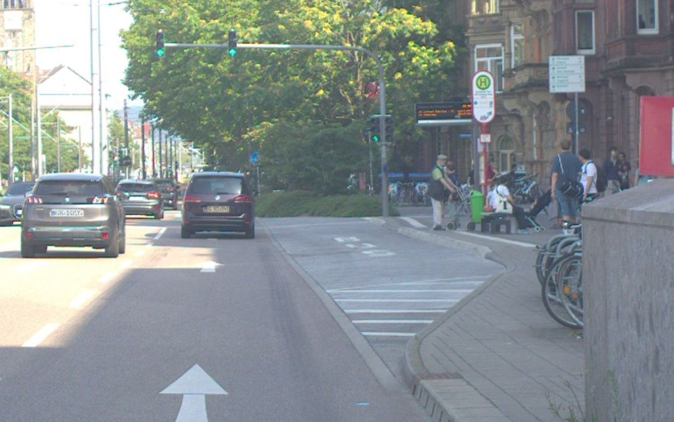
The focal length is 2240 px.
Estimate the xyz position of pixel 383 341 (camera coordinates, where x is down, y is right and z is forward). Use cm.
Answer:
(121, 43, 2092)

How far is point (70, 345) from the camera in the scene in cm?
2008

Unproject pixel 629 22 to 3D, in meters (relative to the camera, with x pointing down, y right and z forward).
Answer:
(-5.55, 8.69, 66.86)

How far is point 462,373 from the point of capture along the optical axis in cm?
1659

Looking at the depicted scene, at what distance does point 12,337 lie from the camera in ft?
68.6

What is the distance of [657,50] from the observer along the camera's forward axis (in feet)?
211

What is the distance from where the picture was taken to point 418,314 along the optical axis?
24.3m

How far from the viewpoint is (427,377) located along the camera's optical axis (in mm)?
16593

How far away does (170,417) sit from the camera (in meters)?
14.5

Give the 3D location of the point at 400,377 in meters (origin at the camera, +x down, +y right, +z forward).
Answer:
(1.29, 0.50, 17.55)

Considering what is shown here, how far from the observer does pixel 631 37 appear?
66.8 metres

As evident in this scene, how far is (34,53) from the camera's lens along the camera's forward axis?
70.0 metres
